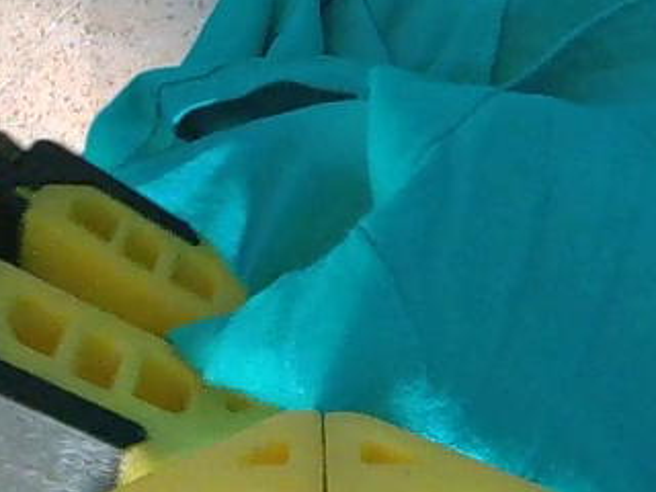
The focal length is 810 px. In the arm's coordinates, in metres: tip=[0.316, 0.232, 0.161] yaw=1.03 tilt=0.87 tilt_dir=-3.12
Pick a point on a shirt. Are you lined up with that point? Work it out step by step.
Shirt: at (618, 228)
Spot straight below the gripper: (619, 394)
Error right in the image ~ 0.021 m
Error up in the image ~ 0.033 m
Image right, in the arm's axes = (cos(yaw), sin(yaw)) = (cos(1.03), sin(1.03)) = (0.515, 0.857)
Image up, in the arm's axes = (-sin(yaw), cos(yaw)) = (-0.857, 0.515)
Move = error right * image right + error up * image up = 0.021 * (0.515, 0.857) + 0.033 * (-0.857, 0.515) = (-0.017, 0.035) m
Goal = tip + move = (0.316, 0.232) + (-0.017, 0.035) = (0.299, 0.267) m
Distance to move = sqrt((-0.017)**2 + 0.035**2) = 0.039 m
Lined up (within 0.02 m)? 0.039 >= 0.02, so no
